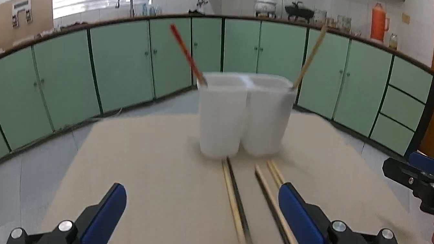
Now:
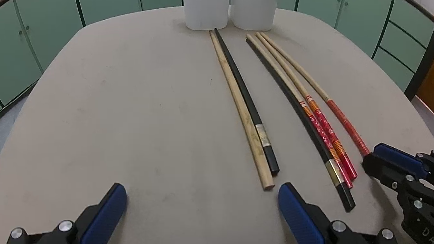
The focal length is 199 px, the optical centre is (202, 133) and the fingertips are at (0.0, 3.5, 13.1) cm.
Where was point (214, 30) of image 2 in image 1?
[226, 161]
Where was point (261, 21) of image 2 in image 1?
[270, 147]
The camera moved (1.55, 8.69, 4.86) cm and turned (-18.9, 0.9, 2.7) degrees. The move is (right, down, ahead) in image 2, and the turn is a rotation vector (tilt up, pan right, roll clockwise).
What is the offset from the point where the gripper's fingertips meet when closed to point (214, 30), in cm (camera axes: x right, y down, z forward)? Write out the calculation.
In image 1: (226, 161)
Lens distortion: too large to triangulate
Estimated depth ≈ 27.1 cm
Right of the camera ≈ 1.7 cm
Down from the camera ≈ -15.5 cm
From the fingertips = (right, down, depth) - fingertips = (1.7, -15.5, 27.1) - (0.0, 3.5, 13.1) = (1.7, -19.0, 14.0) cm
Between the fingers? no
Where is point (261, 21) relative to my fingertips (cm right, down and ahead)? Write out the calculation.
In image 1: (270, 147)
Lens distortion: too large to triangulate
Estimated depth ≈ 26.2 cm
Right of the camera ≈ 9.0 cm
Down from the camera ≈ -17.2 cm
From the fingertips = (right, down, depth) - fingertips = (9.0, -17.2, 26.2) - (0.0, 3.5, 13.1) = (9.0, -20.7, 13.1) cm
Between the fingers? no
